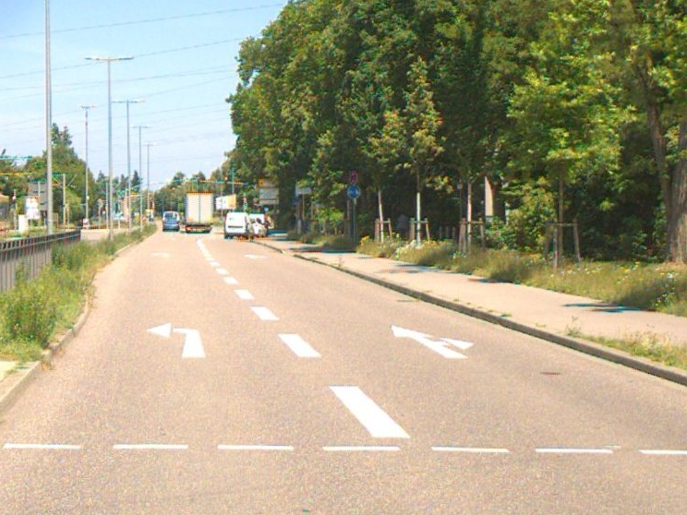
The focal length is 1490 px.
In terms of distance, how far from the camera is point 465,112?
136 ft

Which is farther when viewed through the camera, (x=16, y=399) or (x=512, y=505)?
(x=16, y=399)

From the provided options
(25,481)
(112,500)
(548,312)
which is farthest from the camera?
(548,312)

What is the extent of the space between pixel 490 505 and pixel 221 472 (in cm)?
169

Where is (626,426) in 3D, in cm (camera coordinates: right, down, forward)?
(205, 117, 1114)

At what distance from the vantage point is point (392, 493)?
8.35 m

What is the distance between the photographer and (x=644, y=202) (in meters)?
44.2

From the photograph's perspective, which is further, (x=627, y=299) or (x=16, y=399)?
(x=627, y=299)

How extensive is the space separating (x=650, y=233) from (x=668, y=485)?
36.1 meters

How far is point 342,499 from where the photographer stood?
822 cm

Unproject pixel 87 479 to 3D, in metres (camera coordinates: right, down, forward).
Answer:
(-1.48, 1.23, 8.56)

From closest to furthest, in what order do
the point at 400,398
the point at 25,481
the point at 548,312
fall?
the point at 25,481 → the point at 400,398 → the point at 548,312

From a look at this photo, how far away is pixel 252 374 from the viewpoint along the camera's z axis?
1449cm

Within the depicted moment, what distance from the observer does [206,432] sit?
1046cm

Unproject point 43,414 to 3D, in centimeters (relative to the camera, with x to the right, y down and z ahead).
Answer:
(-228, 114, 1127)

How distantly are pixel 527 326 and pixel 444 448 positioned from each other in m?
11.0

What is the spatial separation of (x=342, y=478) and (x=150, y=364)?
6.79 metres

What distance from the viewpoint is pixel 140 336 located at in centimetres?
1874

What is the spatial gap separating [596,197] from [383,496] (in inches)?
1447

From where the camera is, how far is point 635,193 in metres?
43.8

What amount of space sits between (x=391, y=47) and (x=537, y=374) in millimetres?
46390

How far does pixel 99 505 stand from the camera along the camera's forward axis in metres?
7.74

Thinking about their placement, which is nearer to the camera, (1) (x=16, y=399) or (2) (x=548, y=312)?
(1) (x=16, y=399)
